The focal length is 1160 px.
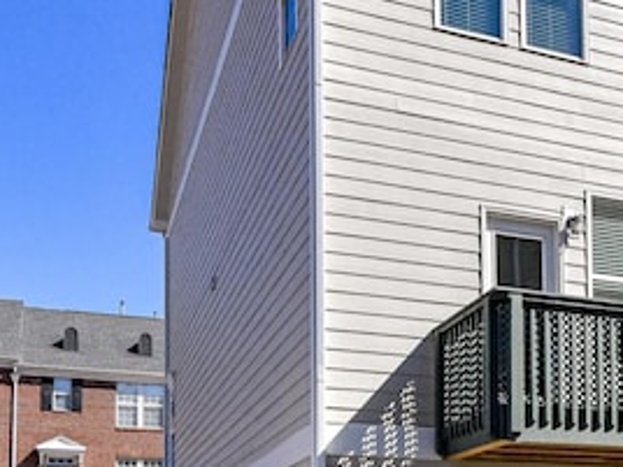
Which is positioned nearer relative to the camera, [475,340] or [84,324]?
[475,340]

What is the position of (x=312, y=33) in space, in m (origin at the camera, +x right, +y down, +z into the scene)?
(0.03, -1.75, 10.50)

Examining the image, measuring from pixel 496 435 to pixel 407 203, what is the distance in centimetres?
249

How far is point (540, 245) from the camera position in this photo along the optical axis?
10917 mm

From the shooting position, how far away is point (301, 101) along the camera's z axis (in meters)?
10.9

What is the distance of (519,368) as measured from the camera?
8.90 m

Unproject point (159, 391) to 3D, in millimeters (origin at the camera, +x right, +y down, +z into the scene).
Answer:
(-5142, 5397, 40073)

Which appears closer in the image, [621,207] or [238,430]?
[621,207]

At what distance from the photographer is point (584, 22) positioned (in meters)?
11.5

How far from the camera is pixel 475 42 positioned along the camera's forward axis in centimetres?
1105

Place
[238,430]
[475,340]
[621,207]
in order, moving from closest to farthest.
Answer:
[475,340], [621,207], [238,430]

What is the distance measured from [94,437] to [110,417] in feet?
2.96

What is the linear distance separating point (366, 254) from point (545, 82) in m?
2.65

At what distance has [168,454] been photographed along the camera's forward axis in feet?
80.2

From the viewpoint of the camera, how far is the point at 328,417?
9.63 m

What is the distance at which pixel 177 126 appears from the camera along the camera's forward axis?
21913 mm

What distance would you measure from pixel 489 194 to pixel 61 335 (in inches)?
1238

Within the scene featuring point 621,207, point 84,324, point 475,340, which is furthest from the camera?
point 84,324

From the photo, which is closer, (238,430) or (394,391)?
(394,391)

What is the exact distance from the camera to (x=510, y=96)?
1104 cm

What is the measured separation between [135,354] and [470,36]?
30.9m

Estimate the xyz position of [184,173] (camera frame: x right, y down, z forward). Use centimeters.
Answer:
(-217, -103, 2089)

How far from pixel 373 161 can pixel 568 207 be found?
203 cm
